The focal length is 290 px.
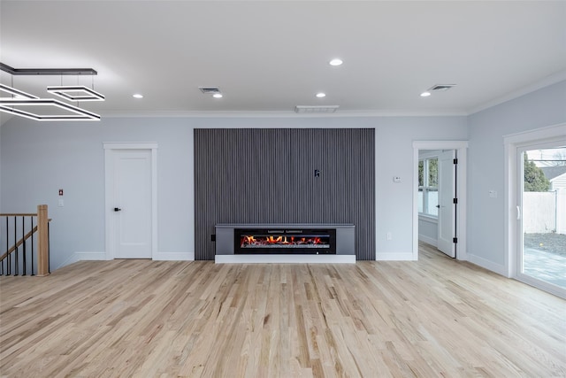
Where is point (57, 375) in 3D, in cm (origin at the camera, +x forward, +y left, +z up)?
(208, 164, -136)

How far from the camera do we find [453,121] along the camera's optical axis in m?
5.37

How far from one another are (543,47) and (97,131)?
6.60m

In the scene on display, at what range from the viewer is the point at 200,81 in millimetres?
3773

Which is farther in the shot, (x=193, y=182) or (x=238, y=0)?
(x=193, y=182)

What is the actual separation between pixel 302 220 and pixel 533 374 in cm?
366

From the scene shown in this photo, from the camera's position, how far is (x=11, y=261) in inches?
212

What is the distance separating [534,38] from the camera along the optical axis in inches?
104

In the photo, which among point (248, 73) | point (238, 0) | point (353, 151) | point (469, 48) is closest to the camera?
point (238, 0)

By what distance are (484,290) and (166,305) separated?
13.2 feet

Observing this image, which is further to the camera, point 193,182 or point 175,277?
point 193,182

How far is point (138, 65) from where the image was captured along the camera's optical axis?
3.27m

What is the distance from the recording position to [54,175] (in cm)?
541

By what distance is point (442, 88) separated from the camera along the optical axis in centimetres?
407

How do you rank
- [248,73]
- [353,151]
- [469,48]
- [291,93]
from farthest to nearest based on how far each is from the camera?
[353,151], [291,93], [248,73], [469,48]

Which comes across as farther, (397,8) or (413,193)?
(413,193)

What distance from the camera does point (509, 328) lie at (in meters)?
2.76

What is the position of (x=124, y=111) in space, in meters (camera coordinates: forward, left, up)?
(5.32, 2.95, 1.45)

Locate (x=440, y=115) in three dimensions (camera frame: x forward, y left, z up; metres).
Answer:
(5.37, -2.96, 1.38)

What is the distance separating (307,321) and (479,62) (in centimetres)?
337

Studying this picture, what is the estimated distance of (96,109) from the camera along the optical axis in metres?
5.20

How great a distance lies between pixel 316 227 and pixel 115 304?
3.21m

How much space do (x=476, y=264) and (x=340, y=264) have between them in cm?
239
